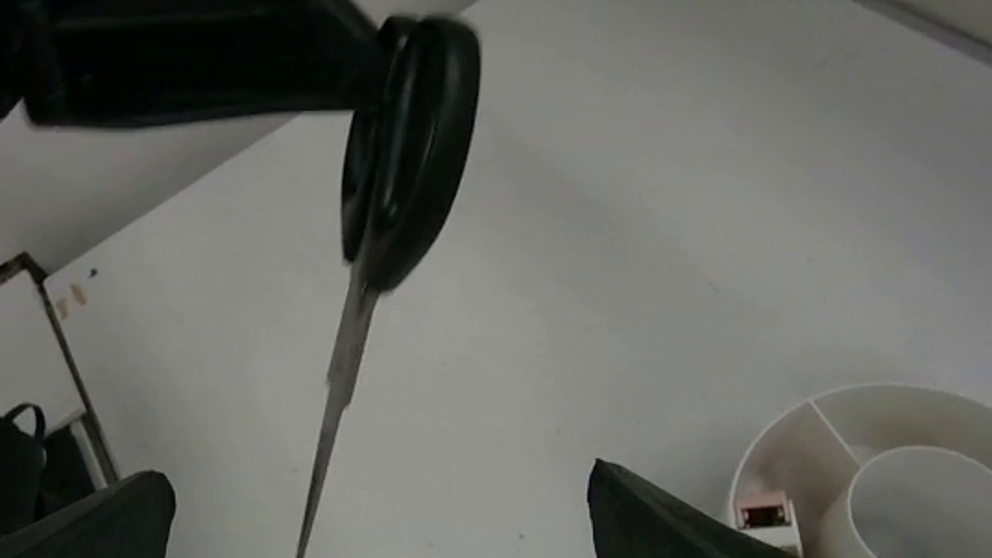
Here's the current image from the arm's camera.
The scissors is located seventy millimetres from the end effector's fingertips.
